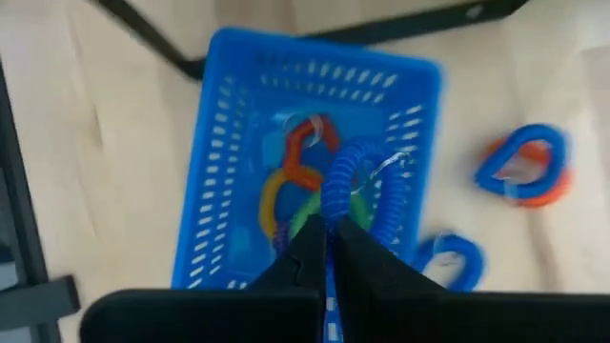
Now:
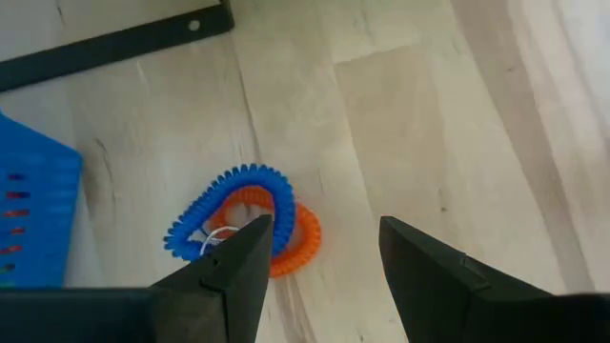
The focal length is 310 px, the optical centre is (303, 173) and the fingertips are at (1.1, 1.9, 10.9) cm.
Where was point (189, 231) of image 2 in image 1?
[495, 170]
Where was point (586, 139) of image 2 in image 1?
out of view
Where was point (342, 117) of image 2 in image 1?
[584, 93]
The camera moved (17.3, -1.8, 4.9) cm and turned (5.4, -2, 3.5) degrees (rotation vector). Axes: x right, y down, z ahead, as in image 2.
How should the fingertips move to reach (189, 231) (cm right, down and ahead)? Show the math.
Match in image 1: (495, 170)
Lens distortion: small
With the camera's turn undone = (495, 170) rotated by (-5.4, 2, -3.5) degrees = (511, 187)
Disparity in x = 511 - 189 = 322 px
Pixels from centre = 511 - 303 = 208 px
Depth = (focal length × move right - pixels from centre × move ahead) / disparity = (310 × 17.3 - 208 × 4.9) / 322 = (5363 - 1019.2) / 322 = 4343.8 / 322 = 13.5 cm
Right of the camera = (x - centre x) × depth / focal length = (189 - 303) × 13.5 / 310 = -5.0 cm
Down from the camera = (y - centre y) × depth / focal length = (231 - 173) × 13.5 / 310 = 2.5 cm
Offset = (right, down, depth) - fingertips = (-5.0, 2.5, 13.5) - (1.1, 1.9, 10.9) = (-6.1, 0.6, 2.6) cm
Would closing now pinch that exact spot? no
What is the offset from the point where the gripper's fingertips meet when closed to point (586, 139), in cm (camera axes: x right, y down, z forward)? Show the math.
Match in image 1: out of view, so can't triangulate
Depth by eye ≈ 15.0 cm
Right of the camera ≈ 13.9 cm
Down from the camera ≈ -1.7 cm
Offset = (right, down, depth) - fingertips = (13.9, -1.7, 15.0) - (1.1, 1.9, 10.9) = (12.8, -3.6, 4.1) cm
Would closing now pinch that exact spot? no
